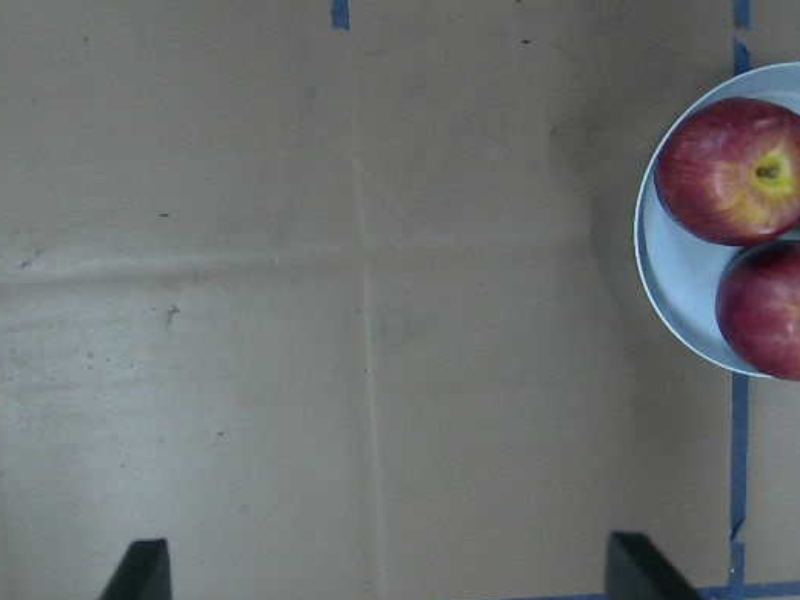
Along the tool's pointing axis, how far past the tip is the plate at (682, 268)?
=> 275 mm along the approach axis.
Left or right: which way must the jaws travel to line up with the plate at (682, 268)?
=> I'm going with right.
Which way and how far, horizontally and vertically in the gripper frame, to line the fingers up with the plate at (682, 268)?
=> Move the gripper 199 mm to the right and 49 mm up.
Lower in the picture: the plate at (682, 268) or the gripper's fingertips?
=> The gripper's fingertips are lower in the picture.
